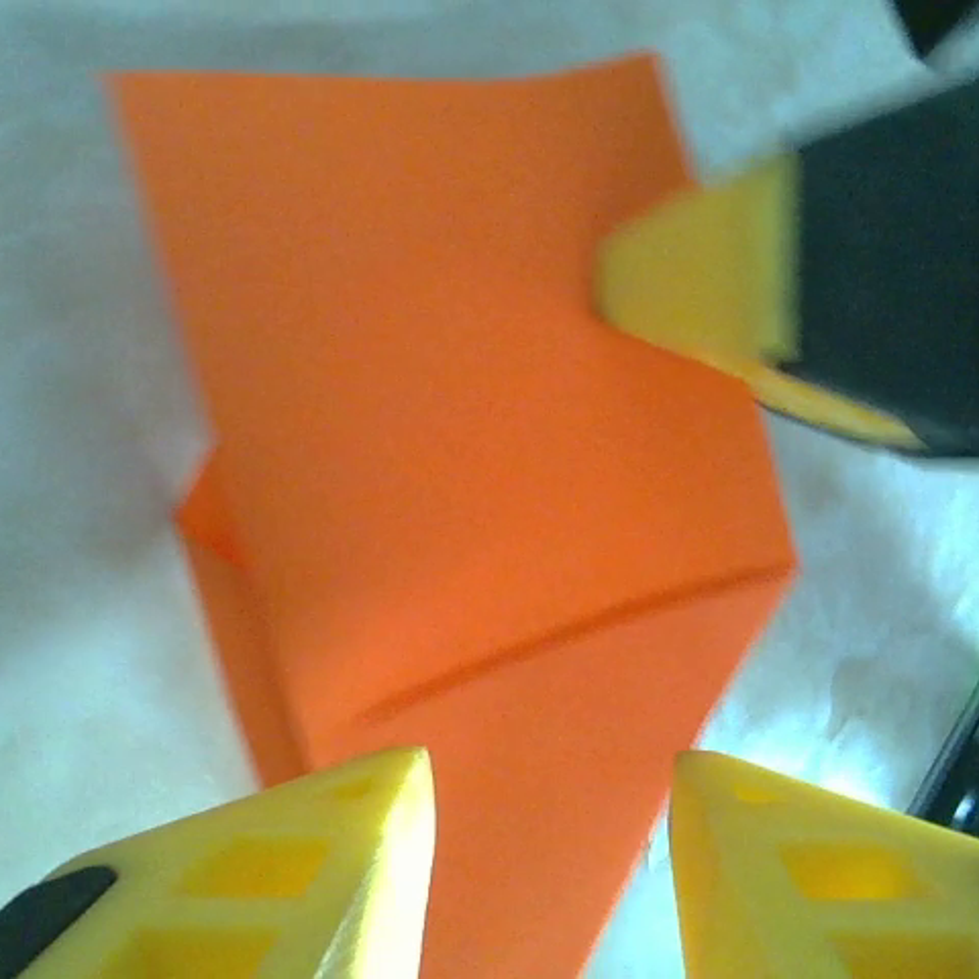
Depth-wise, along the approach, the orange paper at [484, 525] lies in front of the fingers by 5.2 cm.
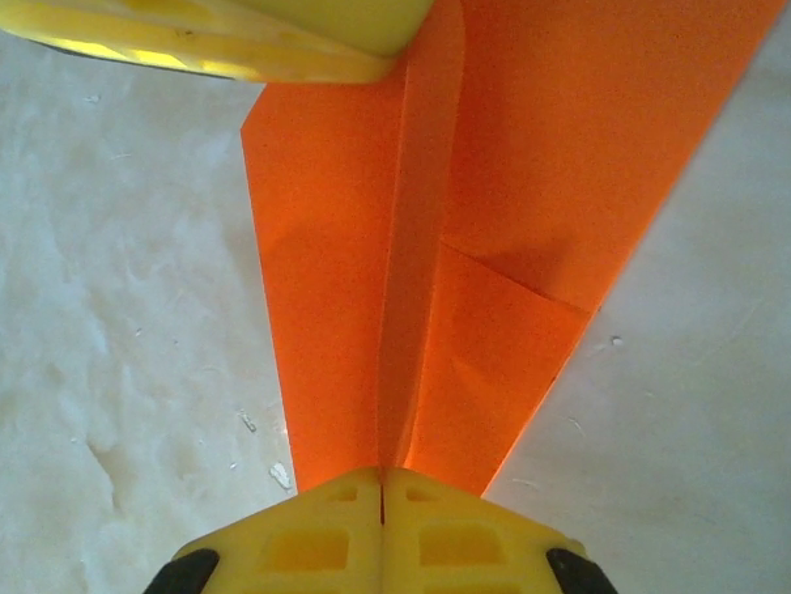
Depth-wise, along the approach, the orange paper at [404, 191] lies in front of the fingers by 2.8 cm.
